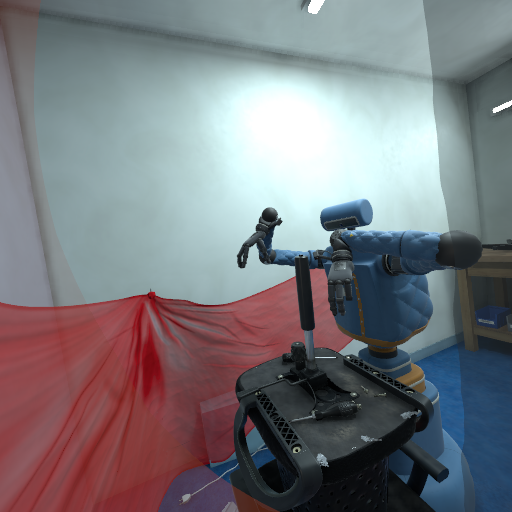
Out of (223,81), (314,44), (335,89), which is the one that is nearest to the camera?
(223,81)

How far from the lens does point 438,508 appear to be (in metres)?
0.906

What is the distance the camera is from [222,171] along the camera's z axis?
5.033 ft

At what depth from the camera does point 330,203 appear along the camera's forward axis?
1.832 meters

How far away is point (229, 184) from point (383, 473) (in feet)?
4.841

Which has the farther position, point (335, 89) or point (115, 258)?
point (335, 89)

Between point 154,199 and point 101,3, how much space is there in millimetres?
981

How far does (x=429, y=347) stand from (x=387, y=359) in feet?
4.996

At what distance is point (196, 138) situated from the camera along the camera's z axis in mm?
1478

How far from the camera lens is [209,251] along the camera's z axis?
4.917 feet

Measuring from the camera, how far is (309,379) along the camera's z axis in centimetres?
69.3

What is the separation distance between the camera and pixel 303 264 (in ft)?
2.206

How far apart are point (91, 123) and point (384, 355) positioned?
189.0 centimetres

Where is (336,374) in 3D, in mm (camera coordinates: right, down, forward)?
(262, 385, 777)

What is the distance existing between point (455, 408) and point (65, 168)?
106.89 inches

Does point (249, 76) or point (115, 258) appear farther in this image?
point (249, 76)

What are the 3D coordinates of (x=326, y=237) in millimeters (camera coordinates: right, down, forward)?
(535, -140, 1816)

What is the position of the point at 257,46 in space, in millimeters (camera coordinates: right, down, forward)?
(10, -1406, 1605)

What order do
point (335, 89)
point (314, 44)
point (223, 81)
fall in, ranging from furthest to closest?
point (335, 89) > point (314, 44) > point (223, 81)

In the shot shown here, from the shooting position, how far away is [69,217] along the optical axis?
4.075ft

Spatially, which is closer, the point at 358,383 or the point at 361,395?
the point at 361,395

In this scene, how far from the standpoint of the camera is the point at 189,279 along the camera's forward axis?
145.4 centimetres

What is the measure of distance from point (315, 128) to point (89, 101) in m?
1.436
